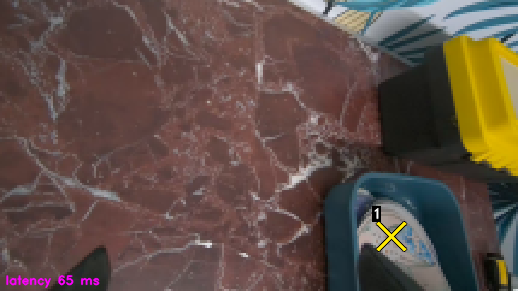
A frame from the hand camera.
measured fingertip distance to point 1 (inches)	15.5
